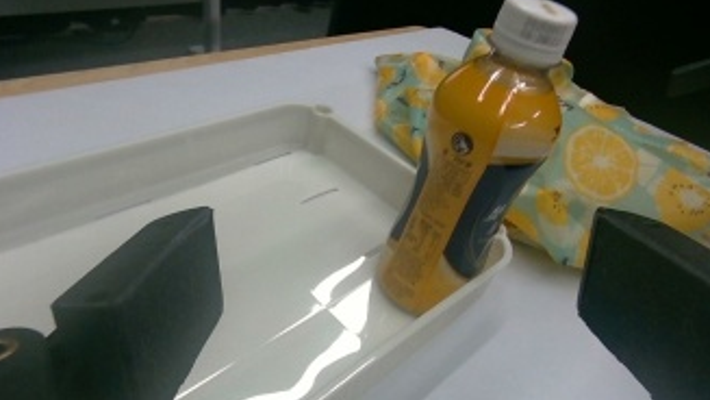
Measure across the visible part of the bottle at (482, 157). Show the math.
True size ≈ 5.1 cm
Edge pixels: (426, 140), (532, 173)
Size in the image = √((532 − 426)² + (173 − 140)²) = 111 px
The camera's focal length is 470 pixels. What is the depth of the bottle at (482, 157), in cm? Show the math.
Depth = focal length × true size / size in the image = 470 × 5.1 / 111 = 21.6 cm
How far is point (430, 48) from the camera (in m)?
0.637
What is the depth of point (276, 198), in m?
0.331
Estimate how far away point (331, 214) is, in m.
0.332
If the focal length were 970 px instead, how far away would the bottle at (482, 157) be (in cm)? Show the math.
Depth = focal length × true size / size in the image = 970 × 5.1 / 111 = 44.6 cm
